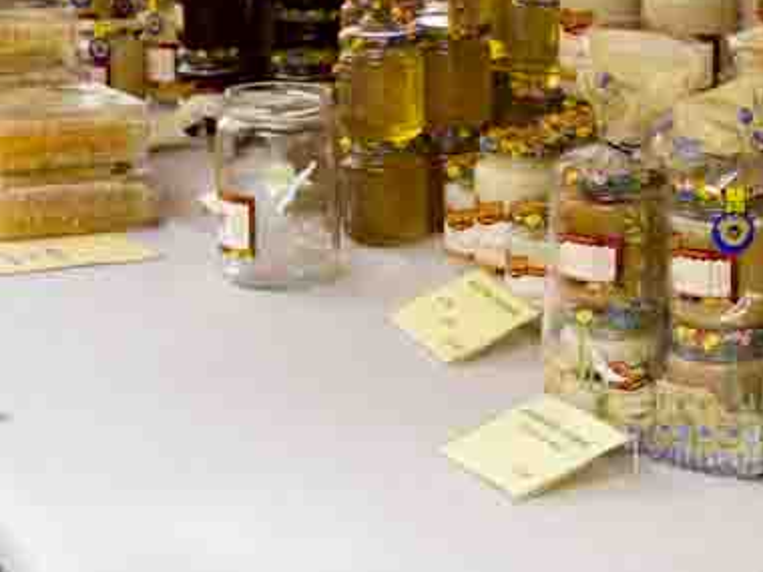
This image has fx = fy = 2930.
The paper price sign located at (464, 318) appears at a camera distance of 2.05 m.
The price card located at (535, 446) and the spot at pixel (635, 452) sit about 0.06 m from each other.
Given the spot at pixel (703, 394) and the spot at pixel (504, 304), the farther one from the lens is the spot at pixel (504, 304).
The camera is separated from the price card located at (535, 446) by 1.82 m.
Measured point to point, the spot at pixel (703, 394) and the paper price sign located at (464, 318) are 0.31 m apart.
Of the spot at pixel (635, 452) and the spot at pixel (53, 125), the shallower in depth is the spot at pixel (635, 452).
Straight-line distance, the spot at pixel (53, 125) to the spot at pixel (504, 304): 0.48 m.
